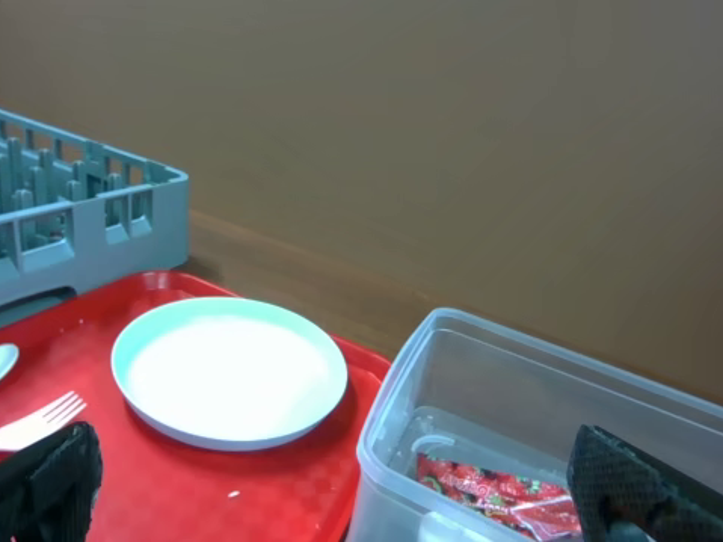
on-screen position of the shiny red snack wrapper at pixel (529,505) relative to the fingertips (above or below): below
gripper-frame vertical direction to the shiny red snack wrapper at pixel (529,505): down
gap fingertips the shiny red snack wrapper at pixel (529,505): 28.3 cm
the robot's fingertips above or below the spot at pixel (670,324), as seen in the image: below
